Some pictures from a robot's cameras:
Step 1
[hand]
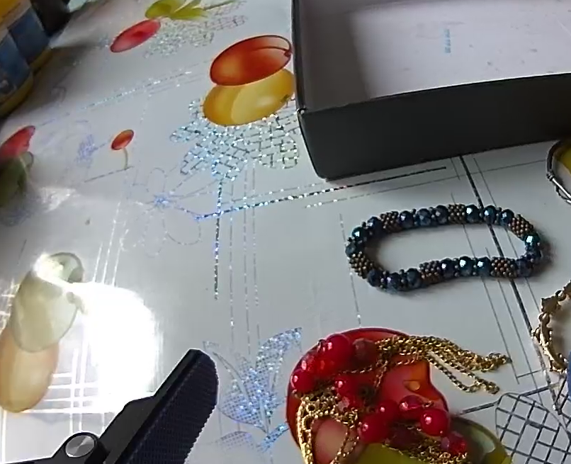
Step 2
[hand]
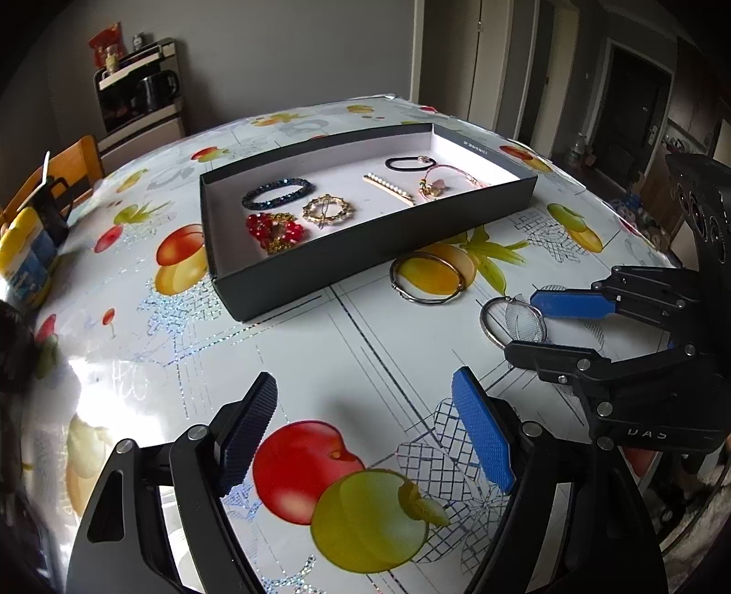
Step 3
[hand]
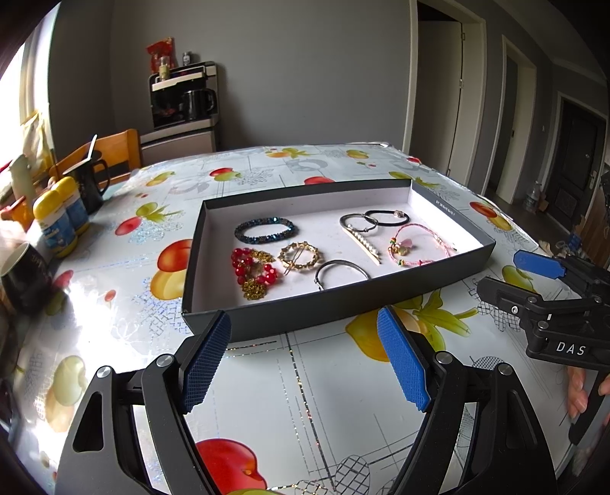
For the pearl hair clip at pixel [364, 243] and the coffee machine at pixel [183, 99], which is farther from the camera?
The coffee machine.
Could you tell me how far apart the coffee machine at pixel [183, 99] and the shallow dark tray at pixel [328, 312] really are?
Approx. 135.1 centimetres.
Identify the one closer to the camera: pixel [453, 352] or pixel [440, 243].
Pixel [453, 352].
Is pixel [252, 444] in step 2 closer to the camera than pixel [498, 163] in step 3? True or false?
True.
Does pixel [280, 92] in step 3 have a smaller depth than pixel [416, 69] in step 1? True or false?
False.
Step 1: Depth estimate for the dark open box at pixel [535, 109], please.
Approx. 16.1 centimetres.
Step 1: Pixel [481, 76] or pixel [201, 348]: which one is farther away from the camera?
Pixel [481, 76].
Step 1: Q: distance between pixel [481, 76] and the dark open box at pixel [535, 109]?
Approx. 6.0 centimetres.
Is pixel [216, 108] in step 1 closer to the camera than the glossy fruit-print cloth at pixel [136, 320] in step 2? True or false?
False.
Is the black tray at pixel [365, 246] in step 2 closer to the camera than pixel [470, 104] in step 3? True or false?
True.
